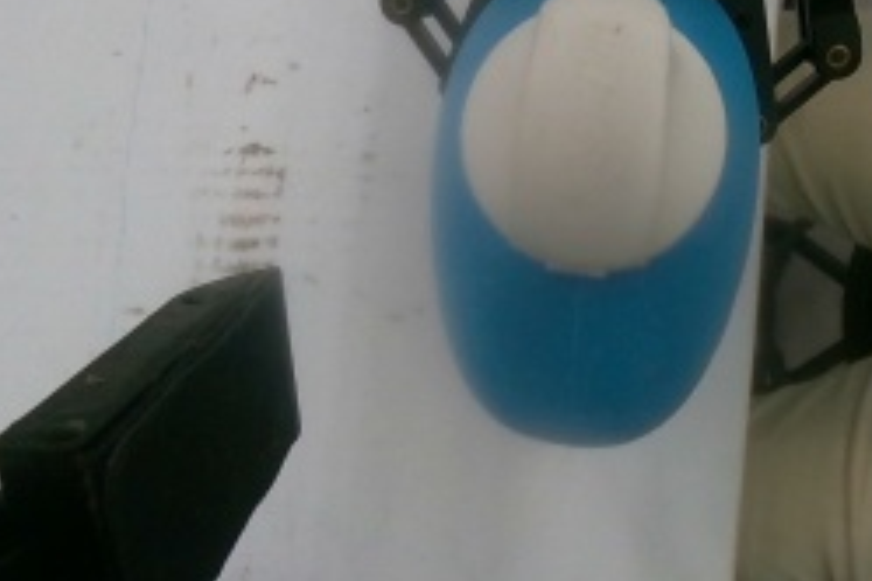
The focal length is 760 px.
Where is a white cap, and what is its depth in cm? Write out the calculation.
Pixel: (604, 131)
Opposite edges: (496, 227), (691, 45)
Size in the image = √((691 - 496)² + (227 - 45)²) = 267 px
Real size ≈ 3.7 cm
Depth = focal length · real size / size in the image = 760 · 3.7 / 267 = 10.5 cm
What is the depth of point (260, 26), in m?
0.364
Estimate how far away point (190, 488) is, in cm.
7.4
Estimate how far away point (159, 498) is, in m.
0.069
